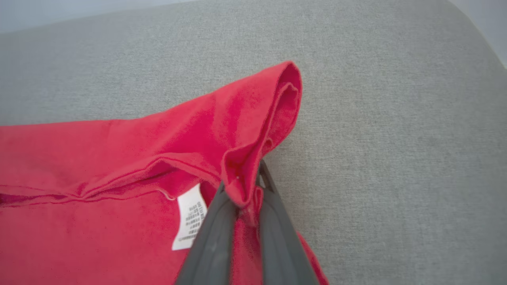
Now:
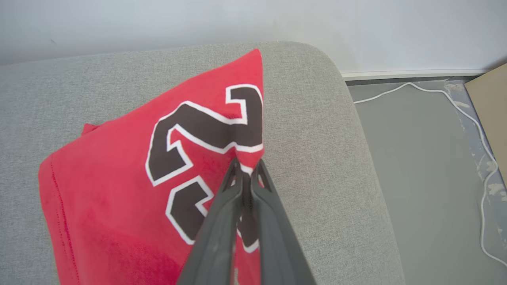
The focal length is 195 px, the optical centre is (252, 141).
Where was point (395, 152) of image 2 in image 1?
out of view
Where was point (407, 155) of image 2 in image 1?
out of view
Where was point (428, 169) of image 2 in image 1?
out of view
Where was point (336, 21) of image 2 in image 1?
out of view
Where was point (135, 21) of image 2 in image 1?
out of view
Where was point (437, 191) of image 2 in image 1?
out of view
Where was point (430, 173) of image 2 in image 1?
out of view
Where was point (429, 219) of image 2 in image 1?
out of view
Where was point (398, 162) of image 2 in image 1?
out of view
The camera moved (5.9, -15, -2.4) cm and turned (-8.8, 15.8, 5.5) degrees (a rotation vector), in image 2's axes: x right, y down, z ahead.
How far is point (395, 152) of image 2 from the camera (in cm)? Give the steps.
In image 1: out of view, so can't triangulate
Estimated depth ≈ 58.2 cm
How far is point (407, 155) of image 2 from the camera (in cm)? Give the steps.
In image 1: out of view, so can't triangulate
Estimated depth ≈ 58.4 cm
